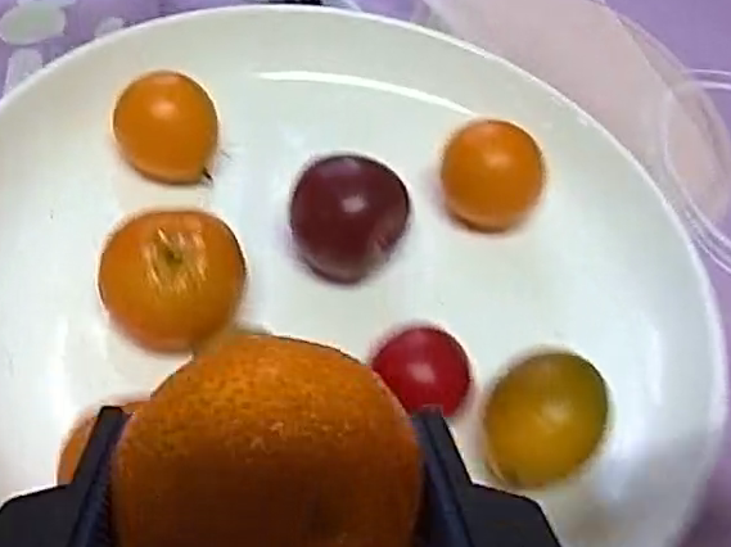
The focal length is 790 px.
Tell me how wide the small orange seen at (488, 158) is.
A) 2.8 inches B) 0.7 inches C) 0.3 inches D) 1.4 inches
D

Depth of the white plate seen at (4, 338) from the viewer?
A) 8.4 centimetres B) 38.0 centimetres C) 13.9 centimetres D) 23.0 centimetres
D

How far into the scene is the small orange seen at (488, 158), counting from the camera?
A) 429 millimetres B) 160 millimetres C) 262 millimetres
C

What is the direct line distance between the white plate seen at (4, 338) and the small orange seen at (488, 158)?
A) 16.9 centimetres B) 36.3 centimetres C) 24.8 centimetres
A

